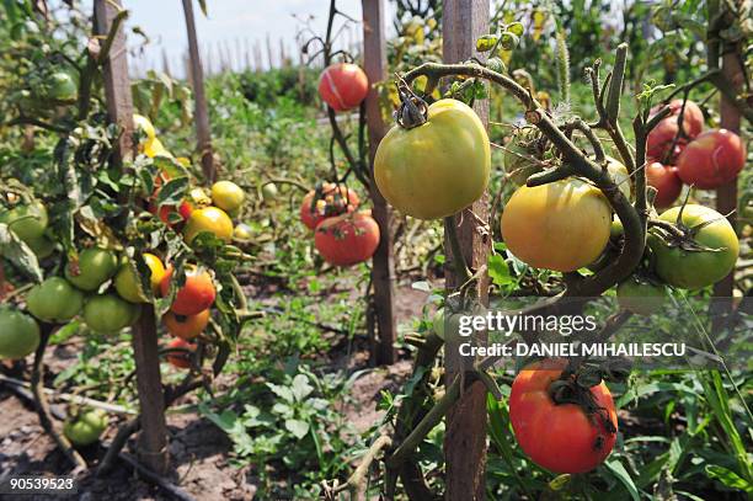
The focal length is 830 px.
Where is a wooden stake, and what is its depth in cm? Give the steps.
Pixel: (729, 188)
Endpoints: (719, 326), (733, 48)
Size in the image = sqrt((733 - 719)**2 + (326 - 48)**2) = 278 px
Physical size ~ 34.2 cm
Distance from the camera = focal length * physical size / size in the image = 830 * 34.2 / 278 = 102.1 cm
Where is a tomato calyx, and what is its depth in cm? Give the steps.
Pixel: (410, 107)
Endpoints: (400, 78), (415, 126)
Size in the image = sqrt((415 - 400)**2 + (126 - 78)**2) = 50 px
Physical size ~ 3.1 cm
Distance from the camera = focal length * physical size / size in the image = 830 * 3.1 / 50 = 51.5 cm
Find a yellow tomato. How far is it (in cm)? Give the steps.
Pixel: (434, 163)
Endpoints: (388, 201), (482, 123)
Size in the image = sqrt((482 - 388)**2 + (201 - 123)**2) = 122 px
Physical size ~ 7.4 cm
Distance from the camera = focal length * physical size / size in the image = 830 * 7.4 / 122 = 50.3 cm
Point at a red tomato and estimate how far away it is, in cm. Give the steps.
Pixel: (559, 422)
Endpoints: (514, 379), (601, 462)
Size in the image = sqrt((601 - 514)**2 + (462 - 379)**2) = 120 px
Physical size ~ 8.9 cm
Distance from the camera = focal length * physical size / size in the image = 830 * 8.9 / 120 = 61.6 cm
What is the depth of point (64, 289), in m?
0.882
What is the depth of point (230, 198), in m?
1.034
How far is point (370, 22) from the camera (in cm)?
116.5
